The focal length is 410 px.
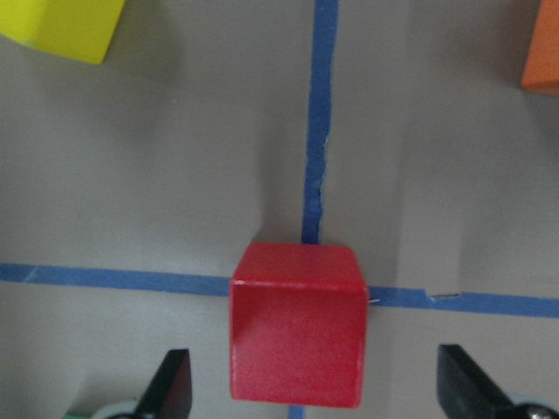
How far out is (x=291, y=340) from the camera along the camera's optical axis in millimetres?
150

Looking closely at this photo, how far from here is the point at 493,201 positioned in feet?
0.60

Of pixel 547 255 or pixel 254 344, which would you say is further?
pixel 547 255

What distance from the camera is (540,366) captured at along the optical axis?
0.642ft

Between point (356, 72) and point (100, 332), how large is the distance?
0.18 meters

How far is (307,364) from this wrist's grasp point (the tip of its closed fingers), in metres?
0.009

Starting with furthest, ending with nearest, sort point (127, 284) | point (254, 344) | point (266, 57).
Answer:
point (127, 284) > point (266, 57) > point (254, 344)

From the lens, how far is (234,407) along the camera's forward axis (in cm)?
21.3

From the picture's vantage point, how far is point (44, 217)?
0.20 m

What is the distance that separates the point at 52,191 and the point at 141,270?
0.06m

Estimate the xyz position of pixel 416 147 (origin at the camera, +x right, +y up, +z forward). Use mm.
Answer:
(59, 28, 179)

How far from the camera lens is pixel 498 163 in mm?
178

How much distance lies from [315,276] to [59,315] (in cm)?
14.2

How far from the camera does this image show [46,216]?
19.8 cm

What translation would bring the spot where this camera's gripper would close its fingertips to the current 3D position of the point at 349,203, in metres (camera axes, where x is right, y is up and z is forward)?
(0.020, 0.060, 0.026)

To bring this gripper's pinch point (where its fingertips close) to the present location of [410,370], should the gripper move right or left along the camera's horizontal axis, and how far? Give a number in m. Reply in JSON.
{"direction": "right", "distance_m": 0.052}

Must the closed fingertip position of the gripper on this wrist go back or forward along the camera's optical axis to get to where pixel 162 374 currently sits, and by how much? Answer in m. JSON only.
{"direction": "back", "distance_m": 0.034}

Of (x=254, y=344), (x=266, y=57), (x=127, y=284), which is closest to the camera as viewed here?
(x=254, y=344)

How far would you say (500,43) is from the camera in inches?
6.63

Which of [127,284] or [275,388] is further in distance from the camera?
[127,284]

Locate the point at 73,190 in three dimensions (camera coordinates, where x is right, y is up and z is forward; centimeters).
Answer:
(-9.9, 0.9, 19.4)

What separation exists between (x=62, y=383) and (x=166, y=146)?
142 mm

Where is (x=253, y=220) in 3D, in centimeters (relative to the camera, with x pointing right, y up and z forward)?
(-1.3, -0.5, 19.1)

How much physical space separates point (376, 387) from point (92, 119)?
18.9 cm

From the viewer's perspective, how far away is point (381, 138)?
0.18 metres

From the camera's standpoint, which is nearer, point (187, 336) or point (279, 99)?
point (279, 99)

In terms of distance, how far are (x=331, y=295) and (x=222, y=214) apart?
0.07 metres
